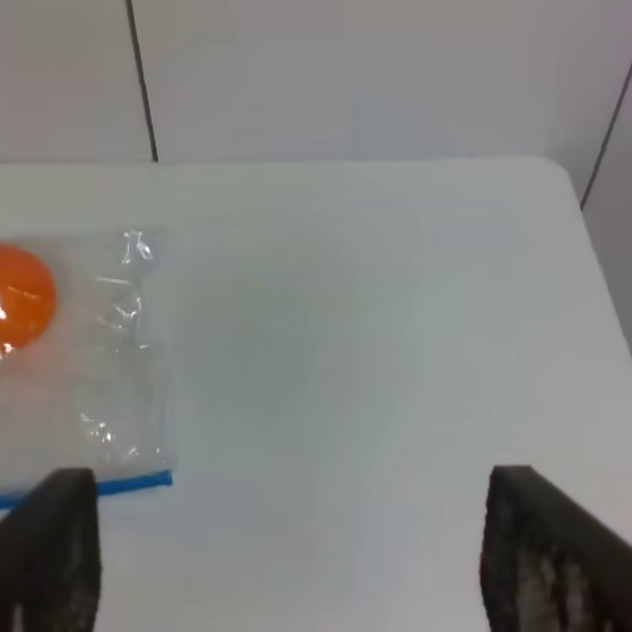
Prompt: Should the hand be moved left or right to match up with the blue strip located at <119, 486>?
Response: Left

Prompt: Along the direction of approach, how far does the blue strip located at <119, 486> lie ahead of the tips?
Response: 32.3 centimetres

